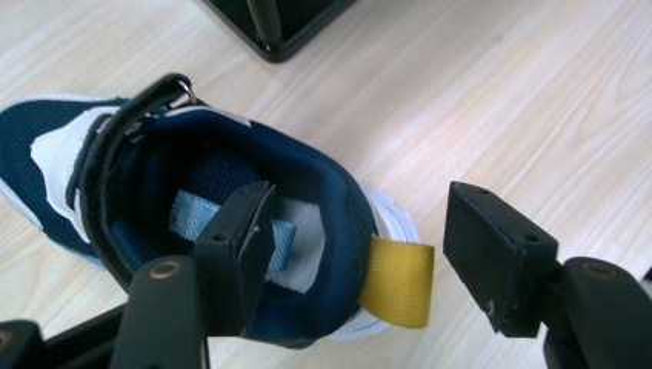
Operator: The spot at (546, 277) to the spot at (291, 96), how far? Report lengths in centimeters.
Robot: 17.5cm
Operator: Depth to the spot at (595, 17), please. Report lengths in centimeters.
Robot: 21.8cm
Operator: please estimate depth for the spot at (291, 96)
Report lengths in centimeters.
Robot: 21.1cm
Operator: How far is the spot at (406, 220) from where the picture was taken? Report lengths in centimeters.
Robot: 19.0cm
